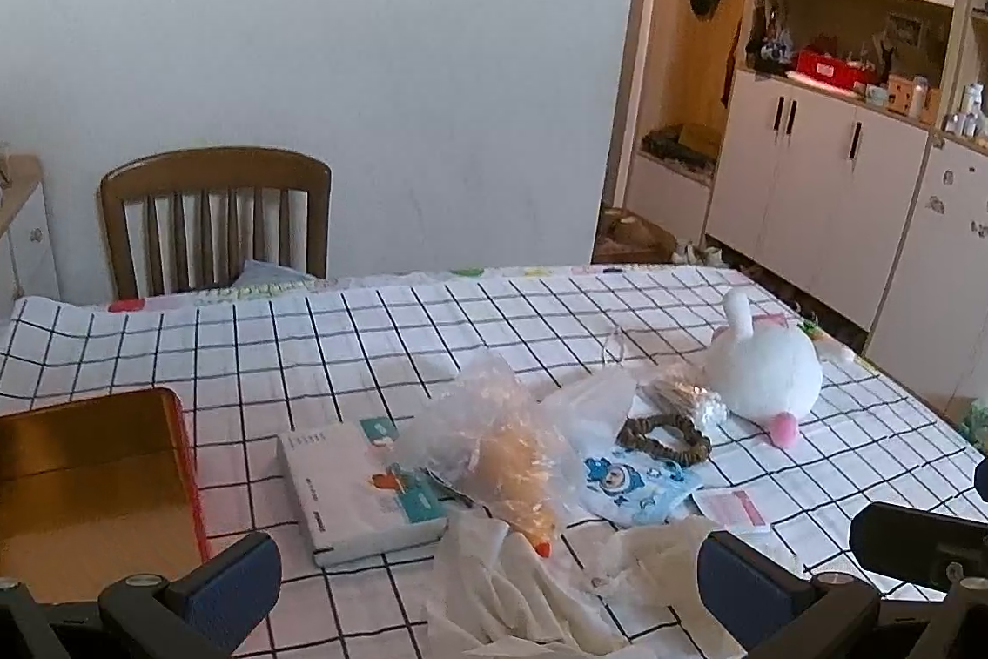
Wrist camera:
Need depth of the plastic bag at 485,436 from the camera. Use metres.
Roughly 0.426 m.
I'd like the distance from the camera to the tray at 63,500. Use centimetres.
The camera is 38.4 cm from the tray at 63,500.
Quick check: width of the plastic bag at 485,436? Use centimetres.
Roughly 12.7 cm.
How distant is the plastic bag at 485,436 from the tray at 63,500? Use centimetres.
Looks like 30.4 cm.
